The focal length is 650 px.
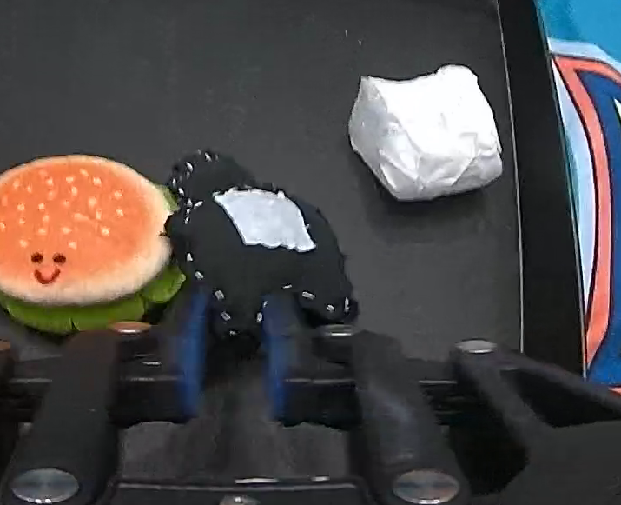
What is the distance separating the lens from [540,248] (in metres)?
0.20

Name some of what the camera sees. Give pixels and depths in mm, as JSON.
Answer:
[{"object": "burger plush", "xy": [68, 245], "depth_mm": 159}, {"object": "black tray", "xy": [133, 39], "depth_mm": 241}, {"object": "black felt toy", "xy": [263, 241], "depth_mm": 140}]

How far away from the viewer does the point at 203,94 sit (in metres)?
0.23

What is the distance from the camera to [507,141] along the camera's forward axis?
9.21 inches

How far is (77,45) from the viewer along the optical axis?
0.776 ft

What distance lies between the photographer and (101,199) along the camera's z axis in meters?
0.17

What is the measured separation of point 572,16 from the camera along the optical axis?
10.82 inches

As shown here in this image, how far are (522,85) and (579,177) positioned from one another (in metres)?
0.04

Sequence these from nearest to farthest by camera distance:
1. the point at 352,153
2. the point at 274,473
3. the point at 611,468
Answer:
1. the point at 611,468
2. the point at 274,473
3. the point at 352,153

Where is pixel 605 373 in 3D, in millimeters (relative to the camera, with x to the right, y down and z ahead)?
(98, 43, 198)

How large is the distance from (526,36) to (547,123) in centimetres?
4.9

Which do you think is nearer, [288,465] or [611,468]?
[611,468]

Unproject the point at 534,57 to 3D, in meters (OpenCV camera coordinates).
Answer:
(0.085, -0.069, 0.224)

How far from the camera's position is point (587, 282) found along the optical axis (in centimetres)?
21.0

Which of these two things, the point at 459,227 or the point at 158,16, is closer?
the point at 459,227

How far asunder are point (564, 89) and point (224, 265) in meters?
0.18

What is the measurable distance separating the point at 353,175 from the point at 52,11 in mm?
147

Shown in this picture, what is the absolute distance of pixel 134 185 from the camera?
0.566 feet
